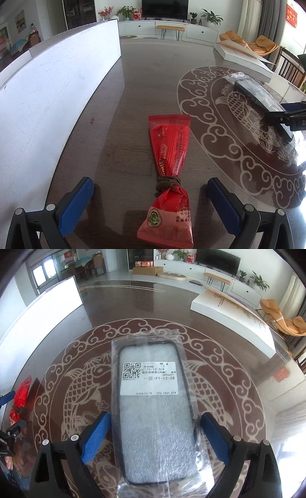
Q1. When you look at this picture and think about how far things are from the camera, which would you say is nearer, the red snack packet seen at (x=170, y=154) or the surface at (x=209, y=117)?
A1. The red snack packet seen at (x=170, y=154)

Q2. In this photo, does the surface at (x=90, y=156) lie less than 30 centimetres from the point the shot was taken from? Yes or no?
A2. Yes

Q3. Is the long white panel seen at (x=43, y=86) more in the foreground than the surface at (x=206, y=101)? Yes or no?
A3. Yes

Q4. Which has more distance from the camera: the surface at (x=44, y=126) or the surface at (x=124, y=66)?
A4. The surface at (x=124, y=66)

Q5. depth check: the surface at (x=64, y=182) vs the surface at (x=237, y=49), which is farther
A5. The surface at (x=237, y=49)

Q6. Estimate the distance that separates the long white panel seen at (x=43, y=86) and the surface at (x=209, y=117). A rough figure will do. Spell it out.
A6. Nineteen centimetres

